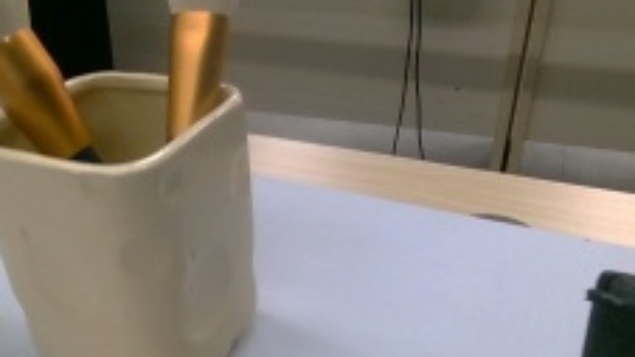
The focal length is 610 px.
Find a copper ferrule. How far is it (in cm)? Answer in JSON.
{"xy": [198, 26], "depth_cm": 21.9}
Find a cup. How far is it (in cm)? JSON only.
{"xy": [125, 234], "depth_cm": 19.2}
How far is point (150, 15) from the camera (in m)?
1.579
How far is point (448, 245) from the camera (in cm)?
32.3
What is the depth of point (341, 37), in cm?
143.4
